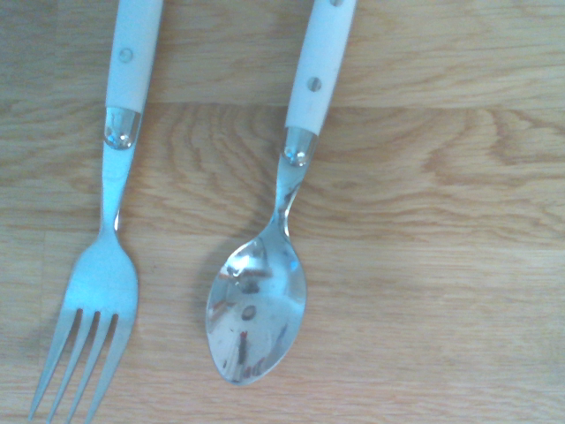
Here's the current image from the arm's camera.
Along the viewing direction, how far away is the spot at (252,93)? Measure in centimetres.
20.4 centimetres.
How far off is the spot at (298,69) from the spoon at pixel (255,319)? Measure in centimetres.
9.1 centimetres.
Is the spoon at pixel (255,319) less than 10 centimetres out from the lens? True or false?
False.
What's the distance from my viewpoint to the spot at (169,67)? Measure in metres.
0.205 metres.
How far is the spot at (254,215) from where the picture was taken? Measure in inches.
8.0 inches.
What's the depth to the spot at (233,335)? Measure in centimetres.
19.3 centimetres.
